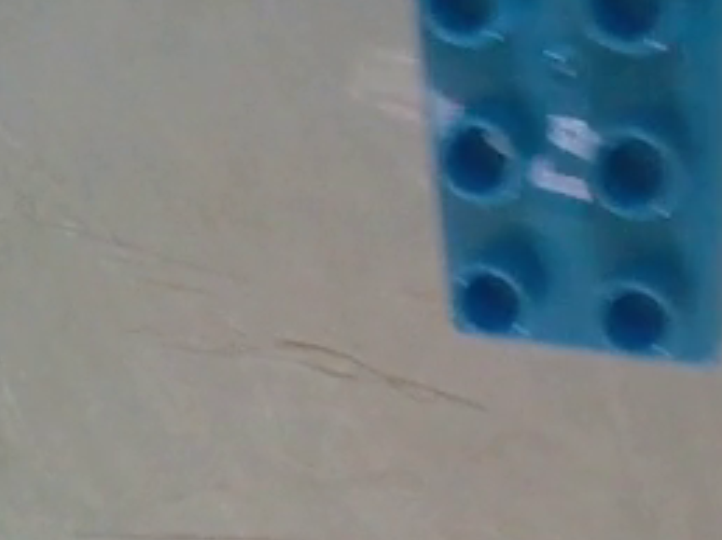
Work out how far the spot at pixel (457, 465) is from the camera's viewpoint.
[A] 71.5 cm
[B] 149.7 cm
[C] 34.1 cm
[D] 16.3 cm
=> [D] 16.3 cm
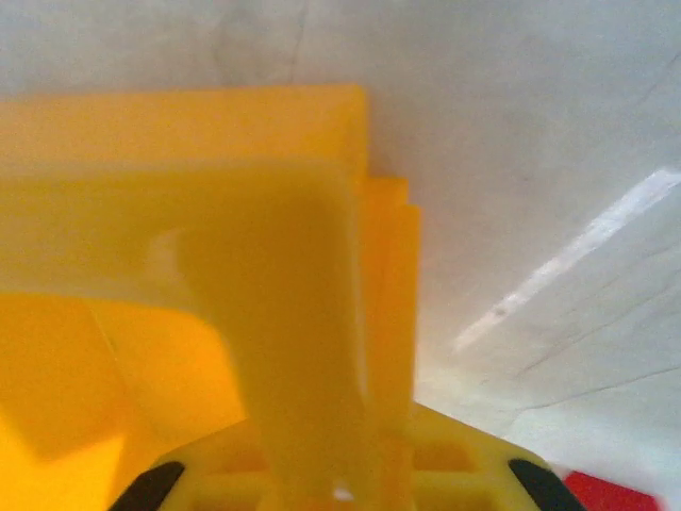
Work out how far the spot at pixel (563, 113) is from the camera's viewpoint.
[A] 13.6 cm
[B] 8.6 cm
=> [B] 8.6 cm
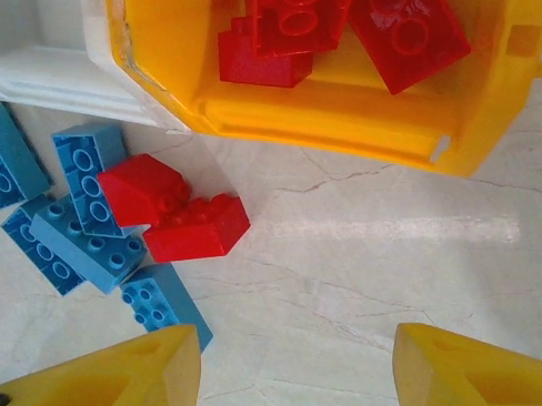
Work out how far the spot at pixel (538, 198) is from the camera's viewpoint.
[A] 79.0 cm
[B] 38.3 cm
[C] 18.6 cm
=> [C] 18.6 cm
